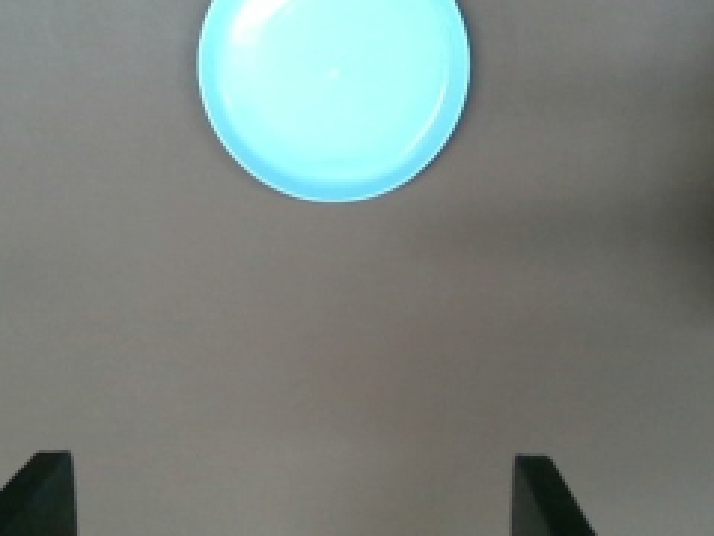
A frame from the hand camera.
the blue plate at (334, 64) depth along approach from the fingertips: 363 millimetres
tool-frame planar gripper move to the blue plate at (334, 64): 6 millimetres to the right, 135 millimetres up
